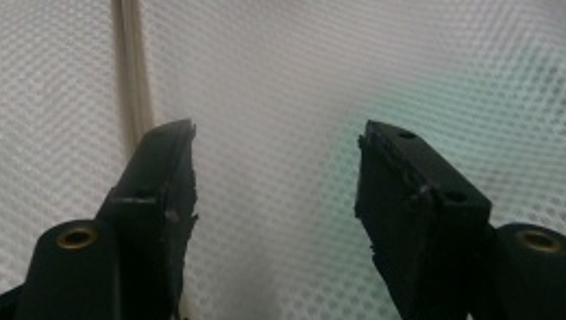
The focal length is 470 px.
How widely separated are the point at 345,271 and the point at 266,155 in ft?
0.165

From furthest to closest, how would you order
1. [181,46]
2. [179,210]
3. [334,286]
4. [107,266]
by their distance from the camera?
[181,46] → [334,286] → [179,210] → [107,266]

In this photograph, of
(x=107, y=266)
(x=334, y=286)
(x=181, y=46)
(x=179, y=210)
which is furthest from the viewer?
(x=181, y=46)

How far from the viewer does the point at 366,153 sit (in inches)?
4.31

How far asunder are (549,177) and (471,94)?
41 millimetres

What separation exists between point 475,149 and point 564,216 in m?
0.035

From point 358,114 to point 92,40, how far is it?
0.364ft

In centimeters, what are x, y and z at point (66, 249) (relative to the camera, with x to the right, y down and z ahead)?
(-3.2, 1.3, 6.7)

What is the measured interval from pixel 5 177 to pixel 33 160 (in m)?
0.012

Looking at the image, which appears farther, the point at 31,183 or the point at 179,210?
the point at 31,183

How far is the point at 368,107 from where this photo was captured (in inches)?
7.59

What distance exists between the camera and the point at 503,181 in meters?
0.174

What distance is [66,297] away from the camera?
5.8cm

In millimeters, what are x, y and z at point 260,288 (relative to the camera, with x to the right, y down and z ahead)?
(-8, 43, 160)

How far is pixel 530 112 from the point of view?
185 millimetres

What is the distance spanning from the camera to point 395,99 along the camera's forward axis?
19.5 centimetres

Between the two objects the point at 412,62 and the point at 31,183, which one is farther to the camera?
the point at 412,62

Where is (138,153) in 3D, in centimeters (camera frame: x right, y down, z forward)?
(-2.8, -0.1, 9.0)

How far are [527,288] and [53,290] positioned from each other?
61 mm

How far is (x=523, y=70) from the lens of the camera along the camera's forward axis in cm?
18.9

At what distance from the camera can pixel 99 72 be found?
0.179 meters

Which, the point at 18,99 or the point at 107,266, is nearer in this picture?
the point at 107,266

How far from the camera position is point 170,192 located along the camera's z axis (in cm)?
8.0
